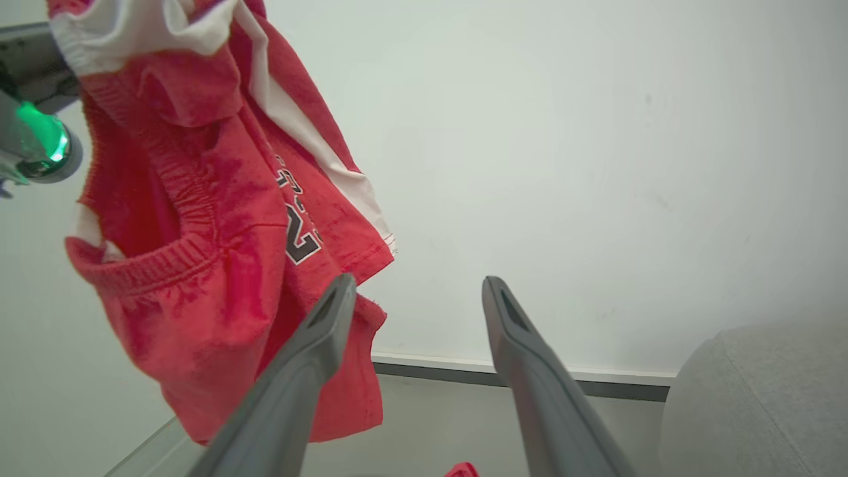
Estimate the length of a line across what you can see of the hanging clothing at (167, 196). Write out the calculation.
True size ~ 13.9 cm
Endpoints: (69, 257), (323, 100)
Size in pixels = sqrt((323 - 69)**2 + (257 - 100)**2) = 299 px
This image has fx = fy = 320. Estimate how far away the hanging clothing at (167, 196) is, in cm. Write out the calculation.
Distance from the camera = focal length * true size / size in pixels = 320 * 13.9 / 299 = 14.9 cm
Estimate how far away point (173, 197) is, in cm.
14.0
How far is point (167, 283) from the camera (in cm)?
13.4
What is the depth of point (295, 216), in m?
0.167
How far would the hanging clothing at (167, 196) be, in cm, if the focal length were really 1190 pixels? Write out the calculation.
Distance from the camera = focal length * true size / size in pixels = 1190 * 13.9 / 299 = 55.3 cm
